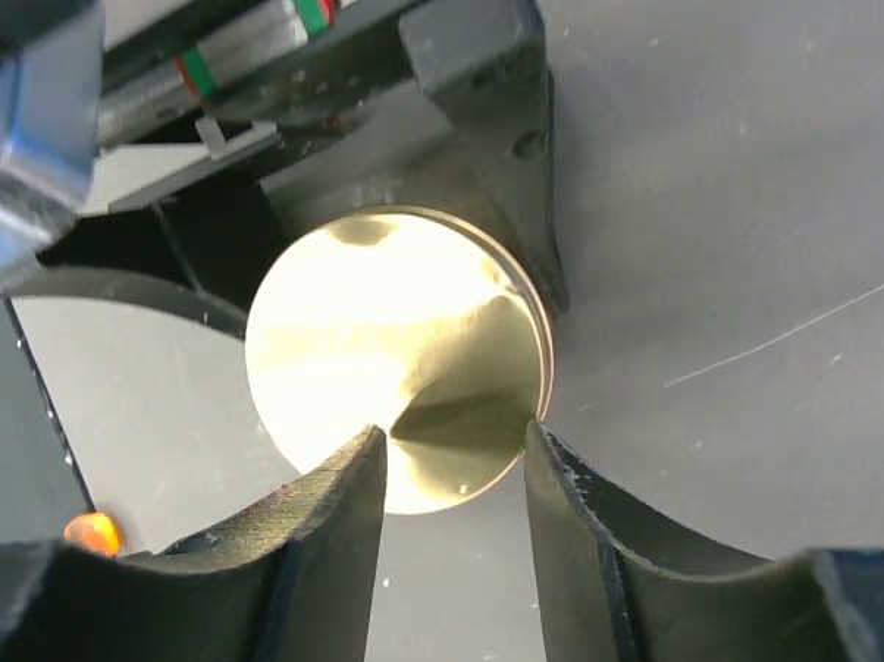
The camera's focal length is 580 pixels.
- How far are you from the round gold lid? Measure from the fingertips. (Unit: millimeters) Answer in a sentence.
- The fingertips are 33mm from the round gold lid.
